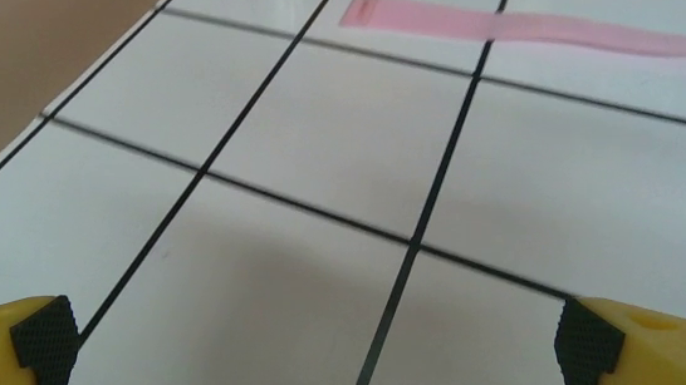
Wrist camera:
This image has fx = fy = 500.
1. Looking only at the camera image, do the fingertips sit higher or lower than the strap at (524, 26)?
lower
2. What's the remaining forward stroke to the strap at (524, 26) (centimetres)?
about 20.4 centimetres
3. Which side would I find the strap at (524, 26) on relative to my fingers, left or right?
right
